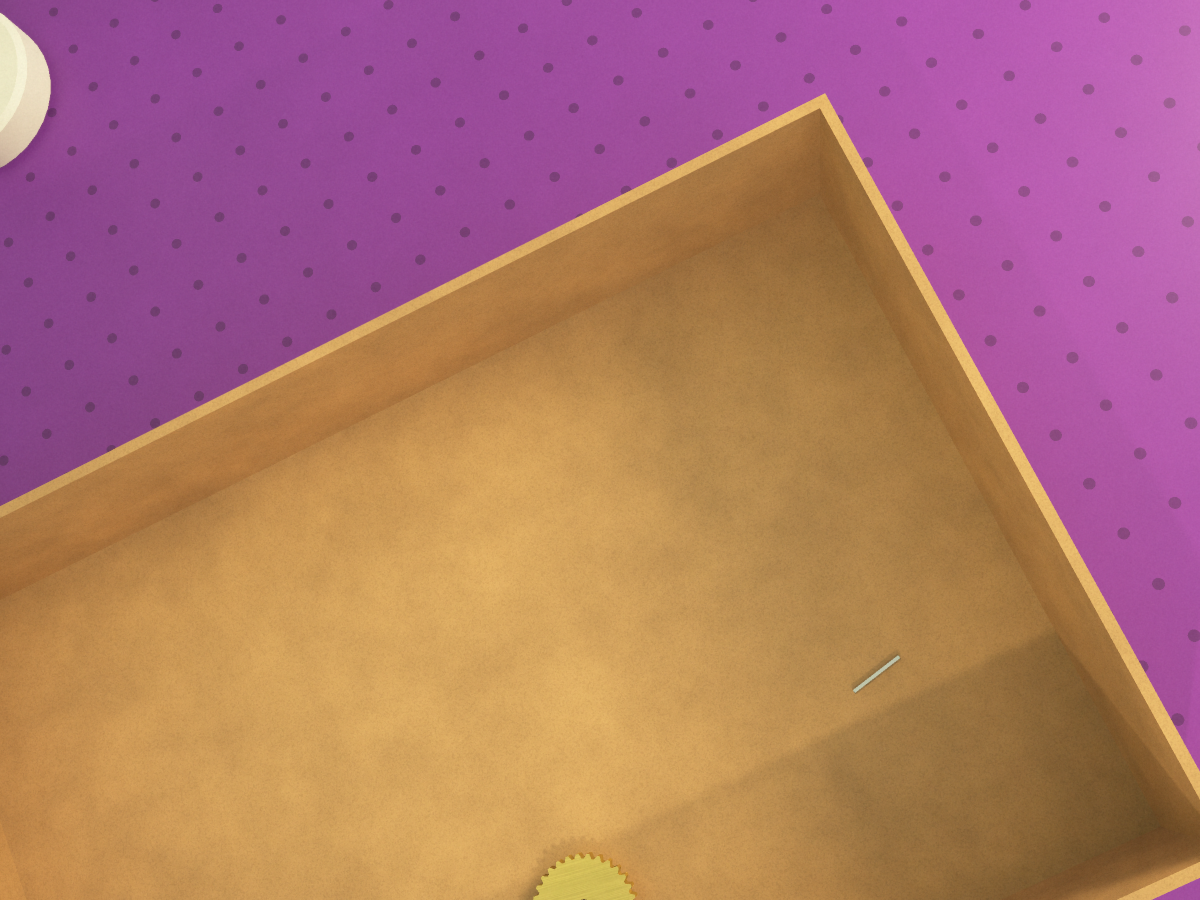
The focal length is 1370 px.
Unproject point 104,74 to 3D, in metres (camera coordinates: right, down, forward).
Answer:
(-0.320, -0.242, 0.885)

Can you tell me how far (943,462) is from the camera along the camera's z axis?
755 millimetres

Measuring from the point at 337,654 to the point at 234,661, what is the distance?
0.205 ft

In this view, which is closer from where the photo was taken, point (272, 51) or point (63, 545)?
point (63, 545)

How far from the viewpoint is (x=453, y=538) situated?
790mm

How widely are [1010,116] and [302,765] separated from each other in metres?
0.55

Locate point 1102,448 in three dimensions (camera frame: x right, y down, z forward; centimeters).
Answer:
(27.4, -0.1, 74.6)

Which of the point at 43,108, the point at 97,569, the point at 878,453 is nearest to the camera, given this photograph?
the point at 878,453

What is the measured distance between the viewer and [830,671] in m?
0.74

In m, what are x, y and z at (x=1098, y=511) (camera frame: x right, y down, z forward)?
(0.269, 0.033, 0.741)

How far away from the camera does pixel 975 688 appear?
731 millimetres

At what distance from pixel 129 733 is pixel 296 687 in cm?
10.4

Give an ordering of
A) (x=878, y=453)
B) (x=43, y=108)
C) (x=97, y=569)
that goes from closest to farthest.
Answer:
(x=878, y=453) < (x=97, y=569) < (x=43, y=108)

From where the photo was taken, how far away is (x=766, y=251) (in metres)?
0.79

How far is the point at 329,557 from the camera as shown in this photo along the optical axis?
79.9 centimetres

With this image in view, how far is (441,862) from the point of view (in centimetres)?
75.7

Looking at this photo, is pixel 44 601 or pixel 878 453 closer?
pixel 878 453

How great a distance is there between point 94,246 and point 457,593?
32.7 centimetres

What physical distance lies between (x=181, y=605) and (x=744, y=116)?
1.446 ft

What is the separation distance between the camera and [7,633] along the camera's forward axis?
821 mm

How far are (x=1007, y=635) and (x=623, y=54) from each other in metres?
0.41

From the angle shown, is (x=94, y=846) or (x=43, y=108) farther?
(x=43, y=108)

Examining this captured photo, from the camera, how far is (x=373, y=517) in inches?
31.48
